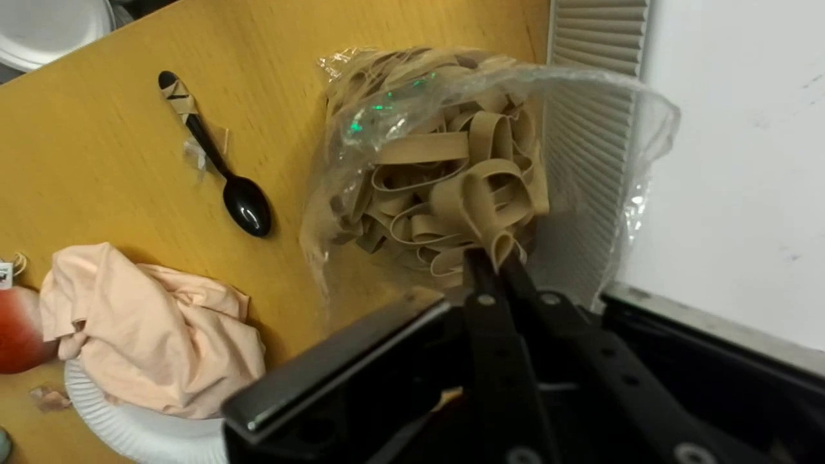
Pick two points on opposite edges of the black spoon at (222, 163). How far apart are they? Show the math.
True span ≈ 15.5 cm
Edges: (167, 71), (265, 235)
Apparent span = sqrt((265 - 167)^2 + (235 - 71)^2) = 191 px
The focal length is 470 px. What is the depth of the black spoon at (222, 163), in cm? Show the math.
Depth = focal length * true span / apparent span = 470 * 15.5 / 191 = 38.1 cm
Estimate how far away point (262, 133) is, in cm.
40.2
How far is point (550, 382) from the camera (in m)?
0.093
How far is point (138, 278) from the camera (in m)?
0.403
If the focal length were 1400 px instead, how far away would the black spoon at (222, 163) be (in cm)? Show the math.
Depth = focal length * true span / apparent span = 1400 * 15.5 / 191 = 113.6 cm
